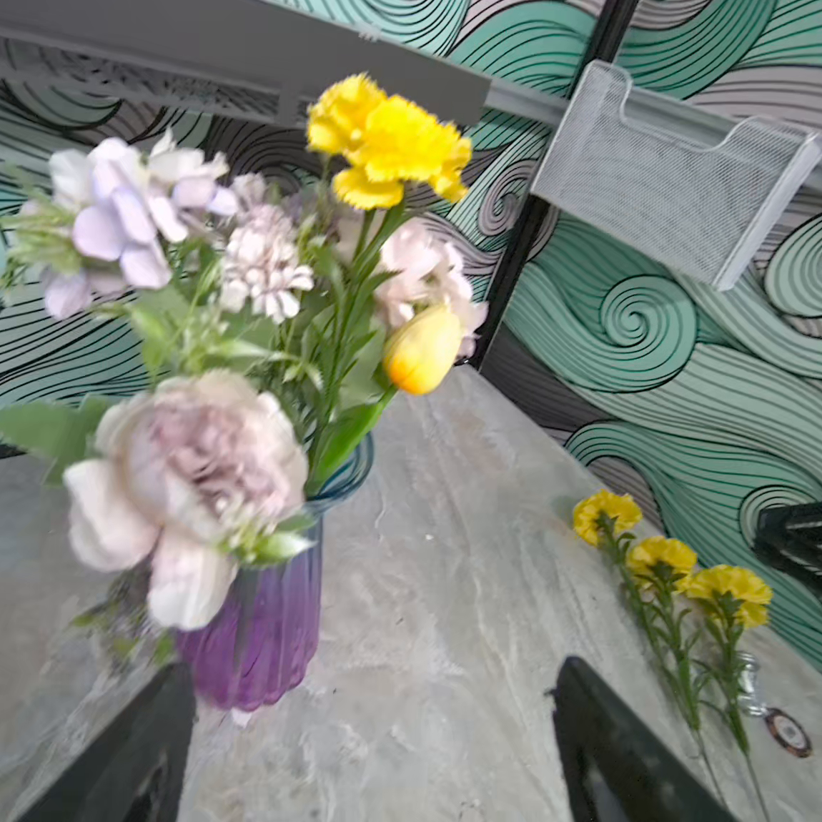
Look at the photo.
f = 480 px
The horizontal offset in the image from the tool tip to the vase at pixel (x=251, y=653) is 8.1cm to the left.
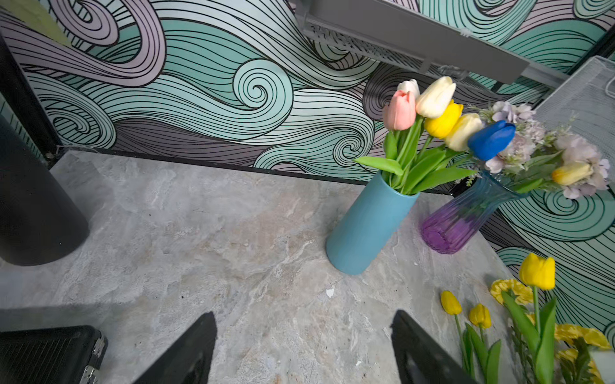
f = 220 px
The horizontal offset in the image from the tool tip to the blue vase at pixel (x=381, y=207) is 12.2cm to the right.
